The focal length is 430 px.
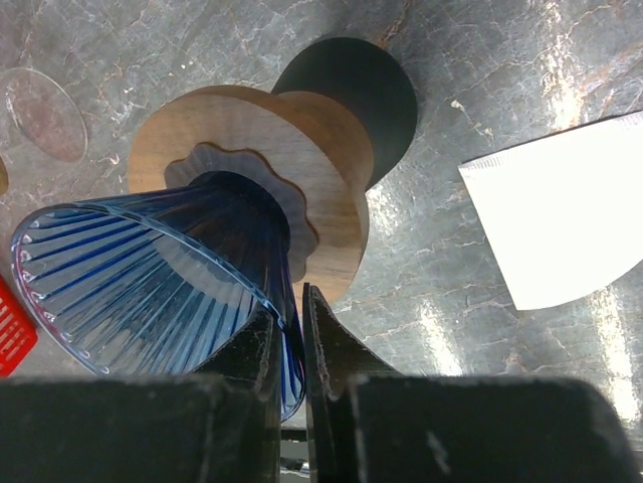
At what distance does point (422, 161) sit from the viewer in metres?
0.282

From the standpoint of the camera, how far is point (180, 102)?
150mm

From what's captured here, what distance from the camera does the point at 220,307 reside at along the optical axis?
0.174m

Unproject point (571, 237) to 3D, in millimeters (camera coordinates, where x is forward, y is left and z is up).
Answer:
(271, -152, 2)

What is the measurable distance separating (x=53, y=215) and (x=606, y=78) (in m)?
0.258

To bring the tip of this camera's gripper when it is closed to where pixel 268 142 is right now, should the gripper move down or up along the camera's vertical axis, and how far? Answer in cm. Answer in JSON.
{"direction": "up", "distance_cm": 5.1}

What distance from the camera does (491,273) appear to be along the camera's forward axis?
0.314 meters

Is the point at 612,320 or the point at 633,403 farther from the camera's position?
the point at 633,403

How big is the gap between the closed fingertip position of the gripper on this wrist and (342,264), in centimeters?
2.4

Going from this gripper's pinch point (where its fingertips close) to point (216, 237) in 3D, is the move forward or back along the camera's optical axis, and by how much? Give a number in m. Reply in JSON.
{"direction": "back", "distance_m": 0.032}

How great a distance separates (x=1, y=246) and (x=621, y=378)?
661 mm

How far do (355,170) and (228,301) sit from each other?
2.85 inches

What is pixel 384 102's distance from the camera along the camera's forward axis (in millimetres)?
237

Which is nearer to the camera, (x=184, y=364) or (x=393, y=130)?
(x=184, y=364)

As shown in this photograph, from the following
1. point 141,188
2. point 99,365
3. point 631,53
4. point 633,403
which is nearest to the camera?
point 99,365

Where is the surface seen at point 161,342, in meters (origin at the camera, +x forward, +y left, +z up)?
(0.163, 0.062, -0.039)

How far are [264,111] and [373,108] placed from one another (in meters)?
0.102

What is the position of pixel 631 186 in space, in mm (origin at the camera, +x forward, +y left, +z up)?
(244, -170, 30)

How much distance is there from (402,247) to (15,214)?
1.417 ft

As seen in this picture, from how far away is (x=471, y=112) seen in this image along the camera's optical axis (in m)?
0.256

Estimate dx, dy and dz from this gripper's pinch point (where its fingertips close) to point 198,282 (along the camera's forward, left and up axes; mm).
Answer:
(25, 41, 1)

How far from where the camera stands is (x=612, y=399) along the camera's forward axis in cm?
34.4

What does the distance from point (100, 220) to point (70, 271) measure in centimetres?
2.0

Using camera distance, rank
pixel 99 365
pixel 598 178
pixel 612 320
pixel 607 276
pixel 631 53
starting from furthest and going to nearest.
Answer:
pixel 612 320
pixel 607 276
pixel 598 178
pixel 631 53
pixel 99 365

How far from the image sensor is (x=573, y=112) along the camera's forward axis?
0.784ft

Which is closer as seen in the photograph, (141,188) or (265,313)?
(265,313)

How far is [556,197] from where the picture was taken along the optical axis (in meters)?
0.263
